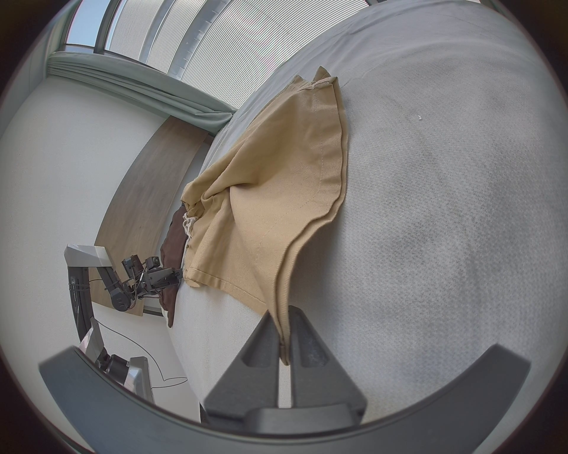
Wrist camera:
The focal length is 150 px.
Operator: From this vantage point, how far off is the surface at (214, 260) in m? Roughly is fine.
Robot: Around 0.18 metres
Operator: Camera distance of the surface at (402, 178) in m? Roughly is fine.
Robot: Around 0.07 metres
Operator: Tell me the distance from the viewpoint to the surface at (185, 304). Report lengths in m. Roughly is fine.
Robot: Around 0.29 metres
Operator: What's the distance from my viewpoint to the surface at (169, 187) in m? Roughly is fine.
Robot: Around 0.90 metres
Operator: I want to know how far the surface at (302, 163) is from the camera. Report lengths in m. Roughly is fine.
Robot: Around 0.12 metres
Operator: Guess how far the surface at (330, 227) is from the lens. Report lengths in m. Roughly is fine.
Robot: Around 0.09 metres
